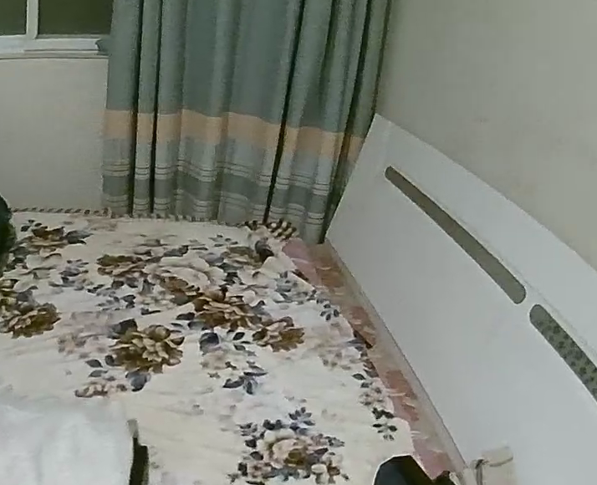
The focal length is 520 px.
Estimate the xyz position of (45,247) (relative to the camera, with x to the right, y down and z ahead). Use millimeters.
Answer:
(-683, 2, 1288)

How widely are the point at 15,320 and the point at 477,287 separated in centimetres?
104.5

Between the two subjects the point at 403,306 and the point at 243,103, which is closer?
the point at 403,306

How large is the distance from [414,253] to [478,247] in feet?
0.810

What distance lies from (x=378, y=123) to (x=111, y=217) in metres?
0.919

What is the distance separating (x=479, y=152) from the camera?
4.050 ft

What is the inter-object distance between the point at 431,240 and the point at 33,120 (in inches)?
51.85

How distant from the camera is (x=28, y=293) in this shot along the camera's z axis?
1.096 m

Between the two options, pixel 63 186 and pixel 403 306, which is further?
pixel 63 186

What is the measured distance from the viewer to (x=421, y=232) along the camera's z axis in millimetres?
1380

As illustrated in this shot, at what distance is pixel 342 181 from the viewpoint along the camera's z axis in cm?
185.6

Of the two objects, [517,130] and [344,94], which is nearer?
[517,130]

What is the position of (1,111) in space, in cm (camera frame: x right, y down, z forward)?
(-97.3, -48.0, 151.0)

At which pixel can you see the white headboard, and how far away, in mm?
[539, 345], 940 mm

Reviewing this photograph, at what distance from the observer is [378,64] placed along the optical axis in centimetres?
170.4

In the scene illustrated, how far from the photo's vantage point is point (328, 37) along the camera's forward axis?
163.7cm

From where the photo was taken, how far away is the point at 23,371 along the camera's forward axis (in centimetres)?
89.1

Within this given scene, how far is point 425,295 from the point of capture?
4.282 feet
